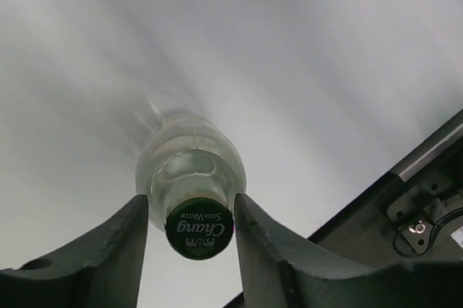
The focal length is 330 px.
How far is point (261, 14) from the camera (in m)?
0.271
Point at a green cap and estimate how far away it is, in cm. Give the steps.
Location: (200, 223)
Opposite edges: (165, 228), (233, 228)
Size in pixels = 233 − 165 = 68 px
Real size ≈ 2.7 cm
Distance from the camera = focal length × real size / size in pixels = 330 × 2.7 / 68 = 13.1 cm
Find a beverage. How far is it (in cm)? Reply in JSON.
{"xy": [190, 175], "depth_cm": 15.3}
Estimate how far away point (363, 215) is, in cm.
31.8
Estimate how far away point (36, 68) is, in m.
0.269
